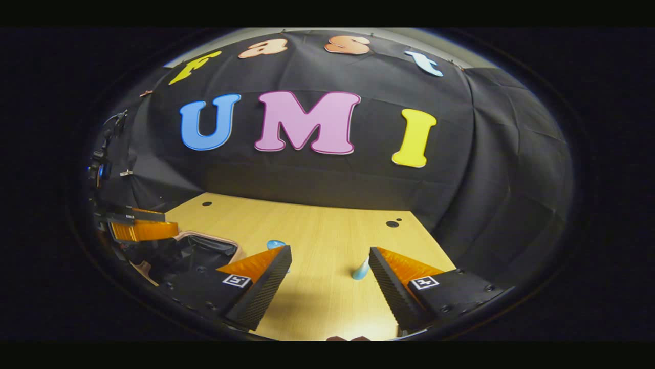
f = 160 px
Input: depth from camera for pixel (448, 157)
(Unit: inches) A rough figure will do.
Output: The camera is 21 inches from pixel (448, 157).
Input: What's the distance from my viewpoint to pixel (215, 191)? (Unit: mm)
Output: Close to 668 millimetres.
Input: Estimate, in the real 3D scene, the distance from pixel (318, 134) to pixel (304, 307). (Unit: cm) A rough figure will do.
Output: That's roughly 59 centimetres.
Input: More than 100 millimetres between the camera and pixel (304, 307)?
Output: yes
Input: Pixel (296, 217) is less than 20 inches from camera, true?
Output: no
